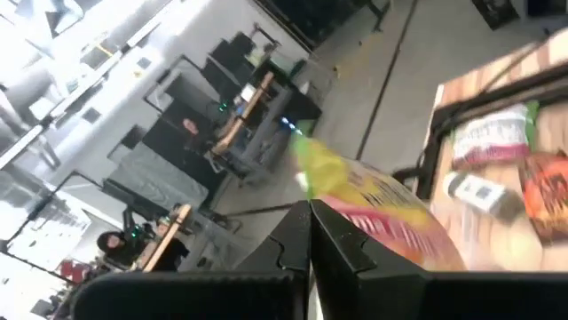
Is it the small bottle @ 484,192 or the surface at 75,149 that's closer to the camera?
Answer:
the small bottle @ 484,192
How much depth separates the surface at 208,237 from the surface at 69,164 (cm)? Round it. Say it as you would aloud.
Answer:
fifty-seven centimetres
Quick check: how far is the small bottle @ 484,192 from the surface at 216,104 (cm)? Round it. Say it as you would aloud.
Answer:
three hundred eighty-four centimetres
